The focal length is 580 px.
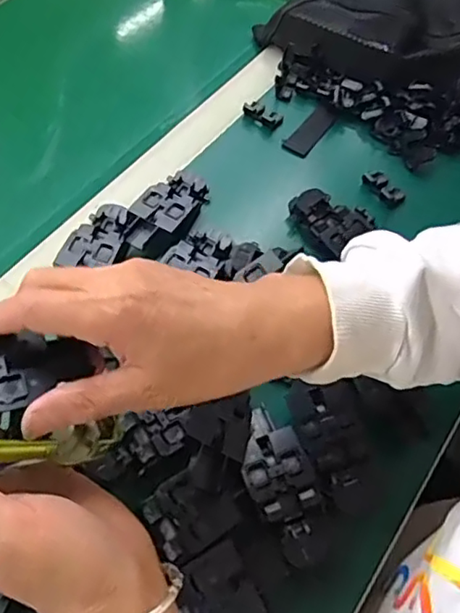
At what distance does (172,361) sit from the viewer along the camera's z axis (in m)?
0.28

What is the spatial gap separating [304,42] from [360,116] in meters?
0.10

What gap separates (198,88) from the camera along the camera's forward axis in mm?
705

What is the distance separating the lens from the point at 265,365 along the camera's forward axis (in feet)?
0.97

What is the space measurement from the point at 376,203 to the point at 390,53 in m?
0.15

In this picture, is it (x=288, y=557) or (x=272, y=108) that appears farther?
(x=272, y=108)

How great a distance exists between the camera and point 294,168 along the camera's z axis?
0.54 metres

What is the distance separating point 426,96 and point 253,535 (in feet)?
1.36

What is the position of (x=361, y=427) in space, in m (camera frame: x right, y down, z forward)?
(0.087, 0.077, 0.409)

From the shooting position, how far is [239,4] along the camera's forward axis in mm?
719

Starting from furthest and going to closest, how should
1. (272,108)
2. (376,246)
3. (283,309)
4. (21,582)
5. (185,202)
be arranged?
(272,108), (185,202), (376,246), (283,309), (21,582)

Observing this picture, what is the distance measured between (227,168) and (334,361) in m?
0.27

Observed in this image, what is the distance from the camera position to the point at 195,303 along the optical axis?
0.28 meters

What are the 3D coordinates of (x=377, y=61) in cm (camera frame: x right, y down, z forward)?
(14.6, -24.2, 55.0)

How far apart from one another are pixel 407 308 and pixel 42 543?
0.666 feet

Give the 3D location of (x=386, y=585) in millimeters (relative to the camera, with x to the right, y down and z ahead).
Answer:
(98, 174, 410)

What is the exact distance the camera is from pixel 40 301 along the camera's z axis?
0.27m

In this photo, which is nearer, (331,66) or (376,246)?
(376,246)

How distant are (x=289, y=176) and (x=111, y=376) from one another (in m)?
0.31

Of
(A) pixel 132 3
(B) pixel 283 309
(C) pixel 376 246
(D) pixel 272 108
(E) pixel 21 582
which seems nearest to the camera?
(E) pixel 21 582

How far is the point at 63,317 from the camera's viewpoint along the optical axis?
0.27 meters

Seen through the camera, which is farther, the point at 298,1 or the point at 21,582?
the point at 298,1

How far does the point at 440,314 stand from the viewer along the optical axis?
12.48 inches
